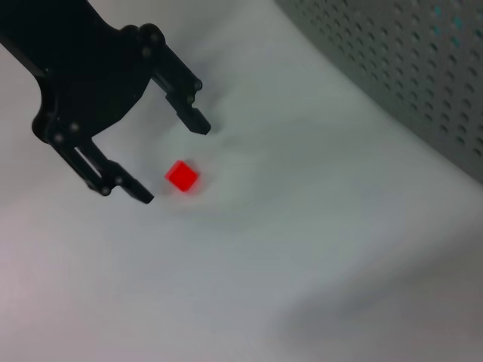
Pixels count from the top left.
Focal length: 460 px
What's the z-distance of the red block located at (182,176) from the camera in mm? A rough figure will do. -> 313 millimetres
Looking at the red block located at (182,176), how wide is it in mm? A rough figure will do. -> 19 millimetres
